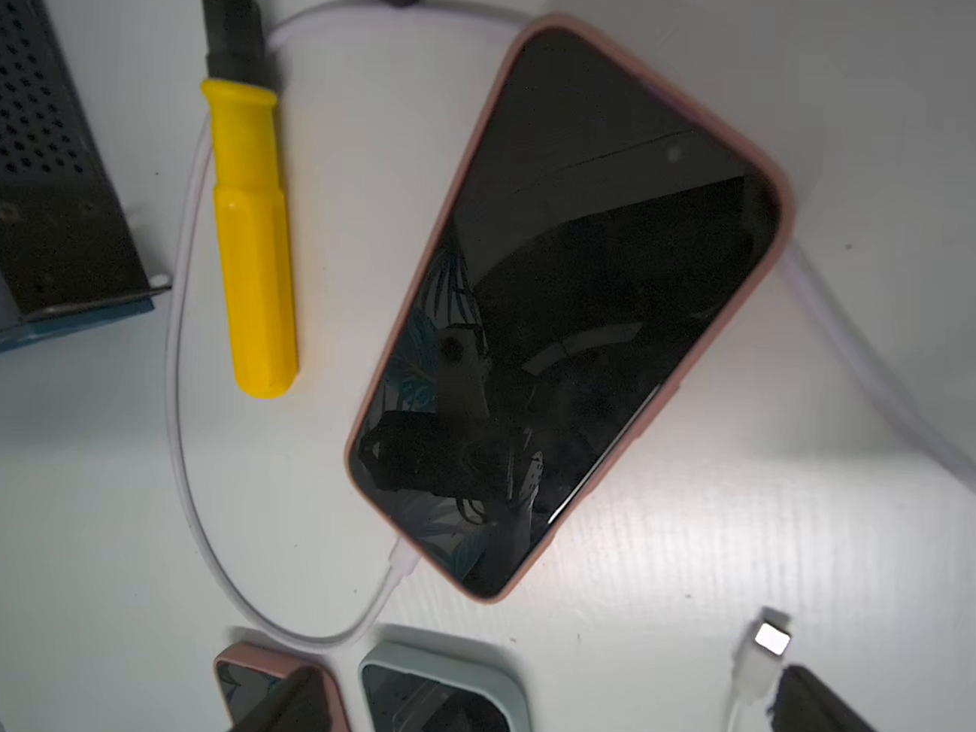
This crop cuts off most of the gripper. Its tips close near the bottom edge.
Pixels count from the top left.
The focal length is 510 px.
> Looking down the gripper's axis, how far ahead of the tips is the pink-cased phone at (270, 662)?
That'd be 10.2 centimeters.
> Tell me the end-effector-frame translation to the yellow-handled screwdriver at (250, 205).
Move 9.4 centimeters left, 6.9 centimeters up and 10.3 centimeters forward.
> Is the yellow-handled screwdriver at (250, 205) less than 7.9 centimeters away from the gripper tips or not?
No
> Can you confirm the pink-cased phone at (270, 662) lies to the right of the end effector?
No
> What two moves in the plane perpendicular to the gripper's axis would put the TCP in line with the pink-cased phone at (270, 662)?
The sideways and vertical offset from the gripper's axis to the pink-cased phone at (270, 662) is 13.5 centimeters left and 12.4 centimeters down.
